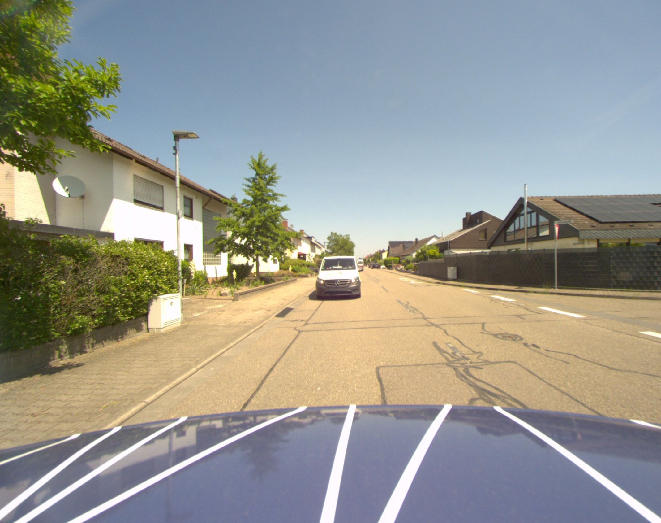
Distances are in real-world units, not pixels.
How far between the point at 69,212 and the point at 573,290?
71.1 feet

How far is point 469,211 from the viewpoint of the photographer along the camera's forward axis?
3925cm

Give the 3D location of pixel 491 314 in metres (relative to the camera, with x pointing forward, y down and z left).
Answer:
(8.00, 1.57, -4.85)

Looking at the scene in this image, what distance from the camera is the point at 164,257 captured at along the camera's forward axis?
742 centimetres

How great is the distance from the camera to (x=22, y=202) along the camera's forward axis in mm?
11066

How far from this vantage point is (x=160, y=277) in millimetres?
6733

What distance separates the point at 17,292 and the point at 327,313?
22.0ft

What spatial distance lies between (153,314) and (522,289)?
15.1 meters

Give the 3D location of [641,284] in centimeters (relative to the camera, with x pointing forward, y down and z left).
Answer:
(1054, 95, -1287)

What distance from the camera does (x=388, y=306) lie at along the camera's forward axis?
1009cm

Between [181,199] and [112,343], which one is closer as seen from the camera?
[112,343]

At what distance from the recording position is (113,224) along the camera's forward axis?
12.0 meters

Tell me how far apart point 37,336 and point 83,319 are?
821 millimetres

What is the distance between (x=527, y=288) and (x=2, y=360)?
17177mm

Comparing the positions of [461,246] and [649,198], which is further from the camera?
[461,246]

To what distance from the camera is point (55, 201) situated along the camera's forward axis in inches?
477

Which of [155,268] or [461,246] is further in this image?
[461,246]

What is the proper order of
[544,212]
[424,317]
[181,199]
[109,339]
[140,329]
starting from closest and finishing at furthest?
[109,339]
[140,329]
[424,317]
[181,199]
[544,212]

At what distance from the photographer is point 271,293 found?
50.1ft

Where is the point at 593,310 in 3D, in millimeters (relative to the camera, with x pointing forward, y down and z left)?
(7871, 1496, -8004)

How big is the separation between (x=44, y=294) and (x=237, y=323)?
12.5ft

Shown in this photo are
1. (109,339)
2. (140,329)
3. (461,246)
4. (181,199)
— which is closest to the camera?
(109,339)

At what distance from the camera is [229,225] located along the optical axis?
60.4ft
